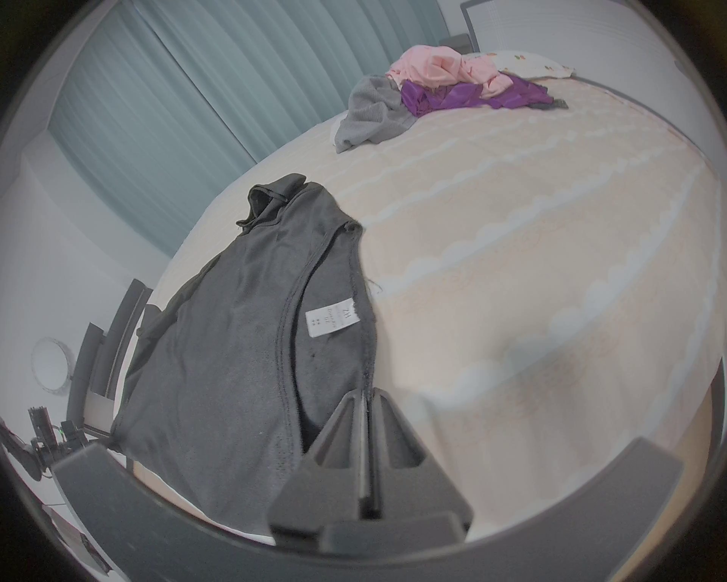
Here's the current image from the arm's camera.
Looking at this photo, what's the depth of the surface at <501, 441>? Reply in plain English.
Close to 63 mm.
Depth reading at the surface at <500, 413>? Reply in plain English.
About 70 mm.
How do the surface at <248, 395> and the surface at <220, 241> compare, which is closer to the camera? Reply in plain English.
That would be the surface at <248, 395>.
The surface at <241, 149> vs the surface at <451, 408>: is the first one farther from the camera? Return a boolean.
True
